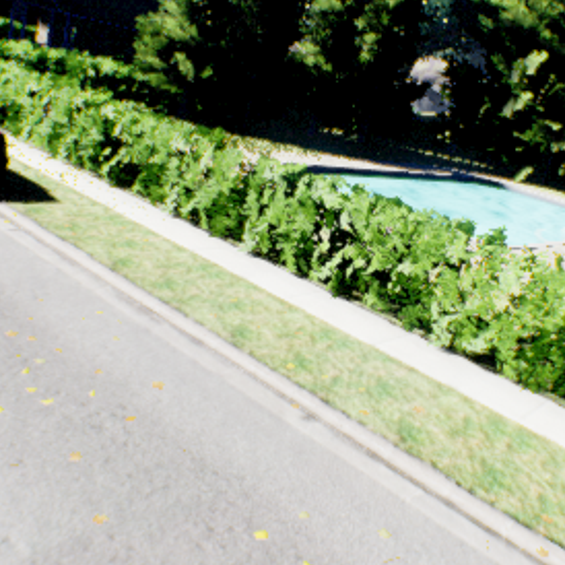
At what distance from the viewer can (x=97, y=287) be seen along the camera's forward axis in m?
9.49

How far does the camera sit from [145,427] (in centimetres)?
642

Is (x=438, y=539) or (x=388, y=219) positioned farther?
(x=388, y=219)

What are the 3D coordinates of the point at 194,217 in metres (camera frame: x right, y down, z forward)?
(-1.84, -1.44, 14.34)

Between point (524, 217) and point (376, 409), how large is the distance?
3274 cm

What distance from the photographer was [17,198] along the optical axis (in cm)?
1240

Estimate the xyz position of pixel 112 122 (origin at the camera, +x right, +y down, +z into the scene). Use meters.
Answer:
(-3.73, -3.60, 14.87)

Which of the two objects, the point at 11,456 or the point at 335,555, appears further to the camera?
the point at 11,456

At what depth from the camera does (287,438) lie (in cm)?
675

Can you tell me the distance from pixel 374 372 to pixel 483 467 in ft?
6.67

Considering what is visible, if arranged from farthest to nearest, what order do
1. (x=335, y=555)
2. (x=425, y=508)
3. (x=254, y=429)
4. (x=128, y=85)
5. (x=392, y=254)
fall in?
(x=128, y=85)
(x=392, y=254)
(x=254, y=429)
(x=425, y=508)
(x=335, y=555)

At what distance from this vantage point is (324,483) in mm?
6145

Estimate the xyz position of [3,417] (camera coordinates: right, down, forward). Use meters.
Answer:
(-2.44, 1.17, 6.13)

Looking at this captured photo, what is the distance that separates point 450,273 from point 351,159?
22971mm

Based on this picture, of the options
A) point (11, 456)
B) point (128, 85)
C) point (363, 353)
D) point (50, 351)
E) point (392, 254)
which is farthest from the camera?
point (128, 85)

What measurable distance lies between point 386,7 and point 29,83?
91.0 ft

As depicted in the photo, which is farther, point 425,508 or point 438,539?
point 425,508

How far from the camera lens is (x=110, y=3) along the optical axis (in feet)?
130

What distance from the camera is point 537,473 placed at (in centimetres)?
684

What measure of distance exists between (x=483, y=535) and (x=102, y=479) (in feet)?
10.9

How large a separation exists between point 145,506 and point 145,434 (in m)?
1.02

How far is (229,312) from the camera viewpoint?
9311 millimetres

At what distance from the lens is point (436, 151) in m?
50.4
